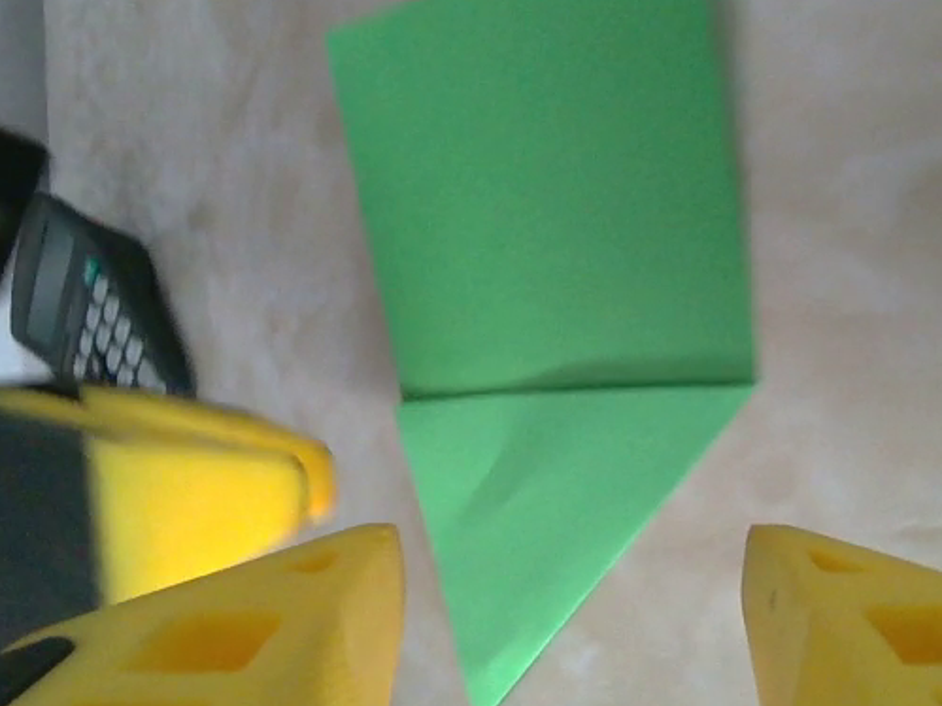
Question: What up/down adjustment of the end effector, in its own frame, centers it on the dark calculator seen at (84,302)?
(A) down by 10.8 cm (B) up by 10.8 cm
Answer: A

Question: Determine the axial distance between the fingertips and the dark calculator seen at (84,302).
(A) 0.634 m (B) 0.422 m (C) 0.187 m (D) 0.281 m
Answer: D

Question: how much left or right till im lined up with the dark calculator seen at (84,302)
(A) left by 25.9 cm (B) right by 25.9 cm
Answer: A

